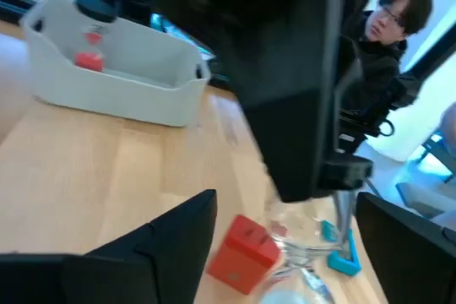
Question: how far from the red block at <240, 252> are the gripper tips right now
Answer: Roughly 12.2 cm.

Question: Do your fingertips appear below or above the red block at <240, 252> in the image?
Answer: Above.

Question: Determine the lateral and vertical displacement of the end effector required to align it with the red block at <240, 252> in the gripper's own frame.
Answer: Left by 2.6 cm, then down by 9.0 cm.

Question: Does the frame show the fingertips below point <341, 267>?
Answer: No.

